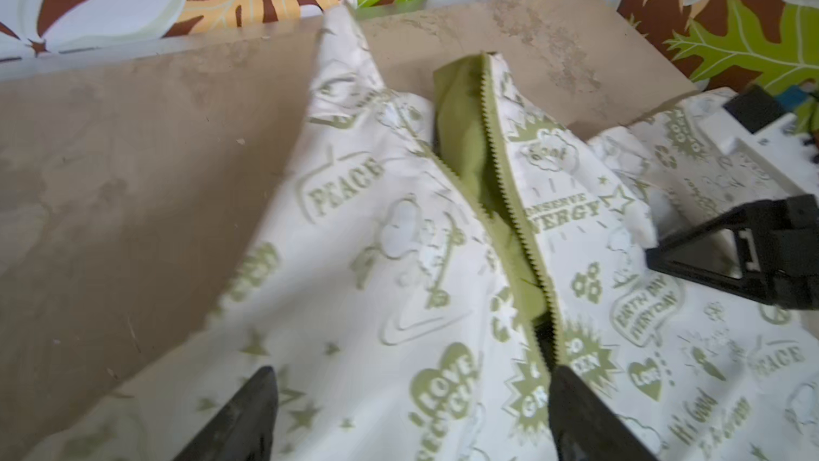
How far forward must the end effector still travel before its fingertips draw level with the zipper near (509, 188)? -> 143 mm
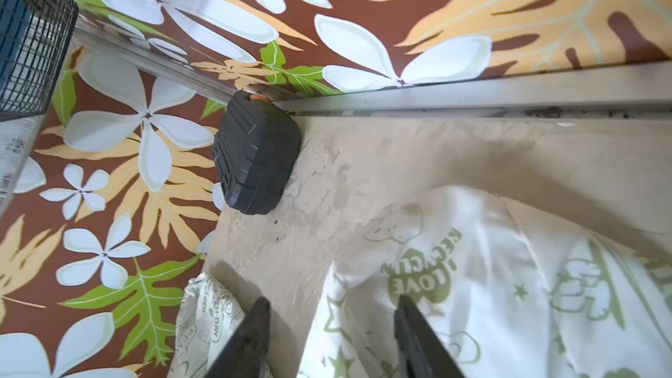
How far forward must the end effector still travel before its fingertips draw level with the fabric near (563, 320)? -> 28 mm
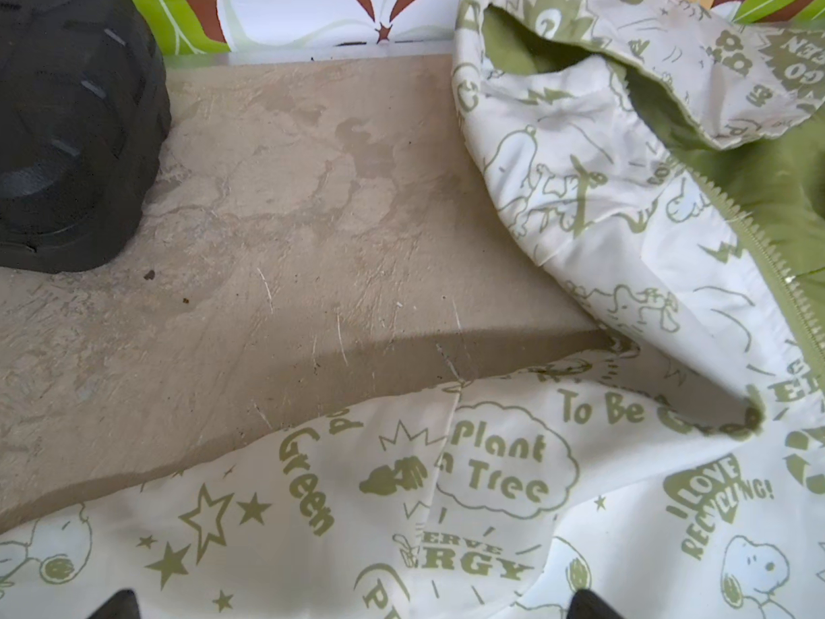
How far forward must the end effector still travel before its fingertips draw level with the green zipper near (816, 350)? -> 105 mm
